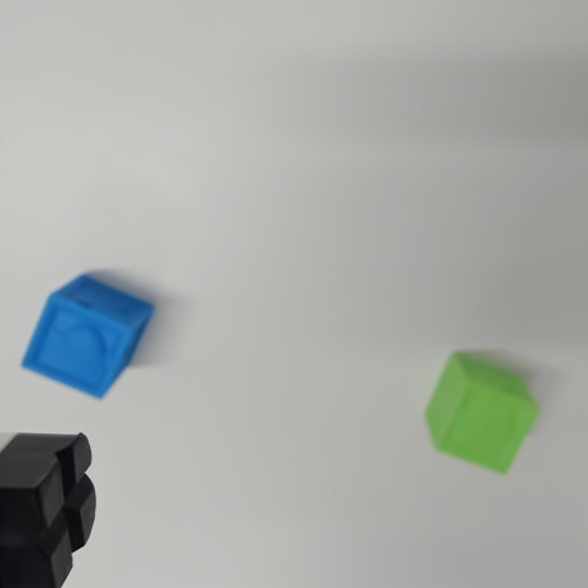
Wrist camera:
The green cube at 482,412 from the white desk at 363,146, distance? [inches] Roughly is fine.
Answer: 8
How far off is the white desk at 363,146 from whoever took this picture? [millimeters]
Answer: 430
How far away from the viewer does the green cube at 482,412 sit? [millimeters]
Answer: 429
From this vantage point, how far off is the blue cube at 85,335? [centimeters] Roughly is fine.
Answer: 40
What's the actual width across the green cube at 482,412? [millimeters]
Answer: 73
